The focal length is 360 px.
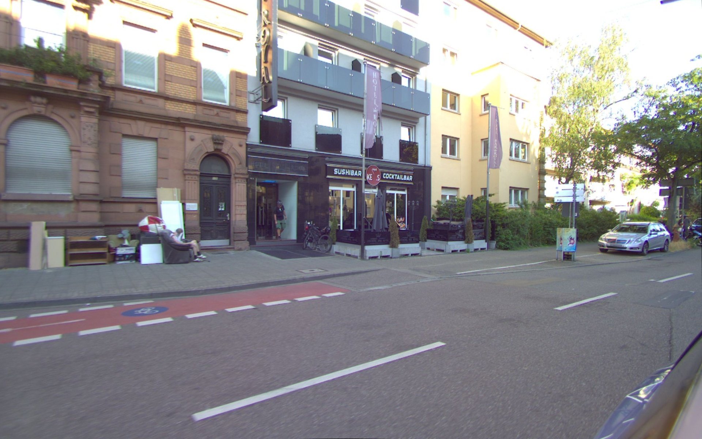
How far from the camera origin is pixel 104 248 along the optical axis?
1187 cm

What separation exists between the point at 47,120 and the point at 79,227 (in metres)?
3.12

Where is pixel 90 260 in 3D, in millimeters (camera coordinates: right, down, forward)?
(-7595, 1284, 10786)

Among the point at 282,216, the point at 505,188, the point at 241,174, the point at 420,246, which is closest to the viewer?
the point at 241,174

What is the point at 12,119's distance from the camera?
10.00 m

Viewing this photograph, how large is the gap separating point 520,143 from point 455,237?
38.1 ft

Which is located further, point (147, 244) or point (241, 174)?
point (241, 174)

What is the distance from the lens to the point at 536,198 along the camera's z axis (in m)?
24.9

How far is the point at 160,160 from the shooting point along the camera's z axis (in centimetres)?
1312

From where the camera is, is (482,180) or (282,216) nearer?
(282,216)

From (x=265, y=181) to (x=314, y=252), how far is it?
193 inches

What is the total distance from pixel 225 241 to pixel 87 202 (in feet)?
16.5

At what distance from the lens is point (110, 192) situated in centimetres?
1219

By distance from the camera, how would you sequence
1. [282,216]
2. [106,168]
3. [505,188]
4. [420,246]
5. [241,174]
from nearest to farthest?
1. [106,168]
2. [241,174]
3. [282,216]
4. [420,246]
5. [505,188]

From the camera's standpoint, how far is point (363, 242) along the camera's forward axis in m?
14.5

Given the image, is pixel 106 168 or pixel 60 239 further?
pixel 106 168

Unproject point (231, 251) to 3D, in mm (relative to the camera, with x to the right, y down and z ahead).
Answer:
(-4401, 1328, 13961)

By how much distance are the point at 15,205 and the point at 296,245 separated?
363 inches

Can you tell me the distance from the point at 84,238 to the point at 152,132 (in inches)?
169

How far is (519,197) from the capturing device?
962 inches

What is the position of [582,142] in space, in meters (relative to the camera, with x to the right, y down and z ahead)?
(14.75, -4.40, 22.64)

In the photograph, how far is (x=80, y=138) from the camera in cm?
1086

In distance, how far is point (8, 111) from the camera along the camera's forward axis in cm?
993
